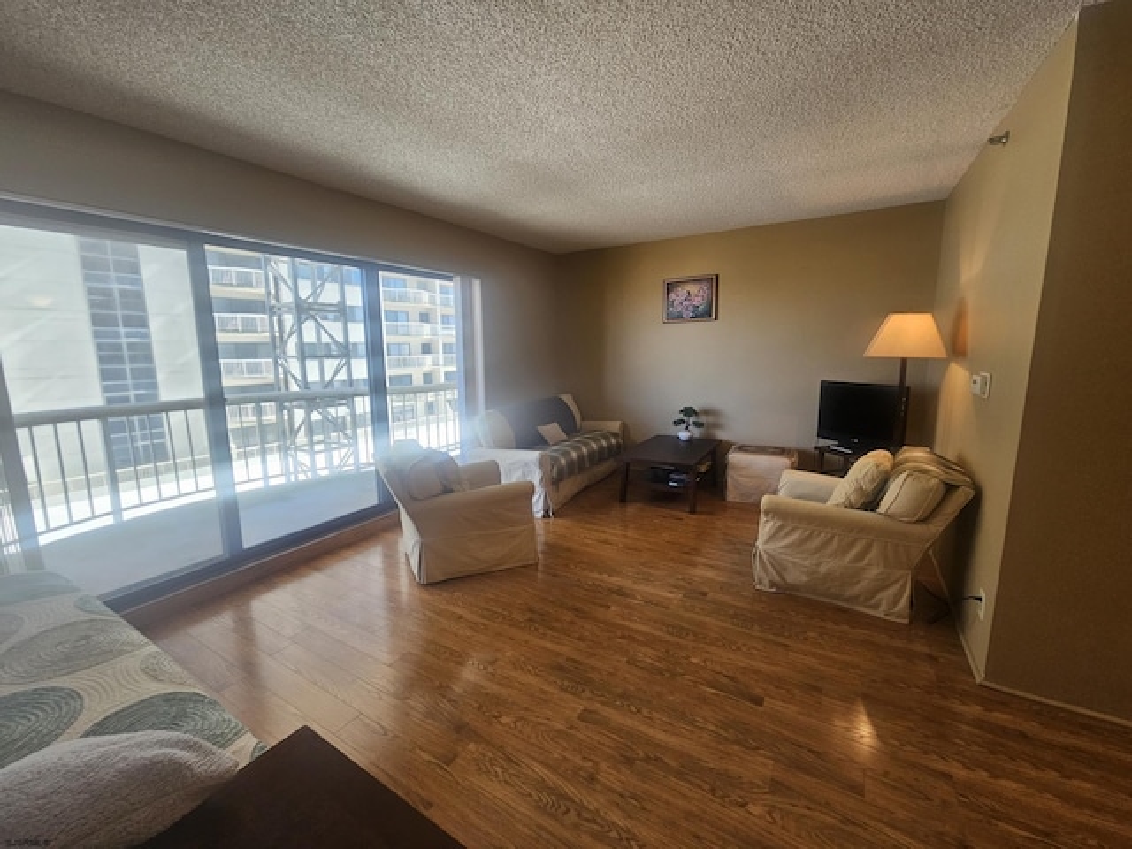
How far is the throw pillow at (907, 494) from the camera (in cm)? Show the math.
Opposite edges: (887, 485), (939, 504)
True span ≈ 26.1 cm
Span in pixels = √((939 − 887)² + (504 − 485)²) = 55 px
Focal length ≈ 460 px
Depth = focal length × true span ÷ span in pixels = 460 × 26.1 ÷ 55 = 218.3 cm
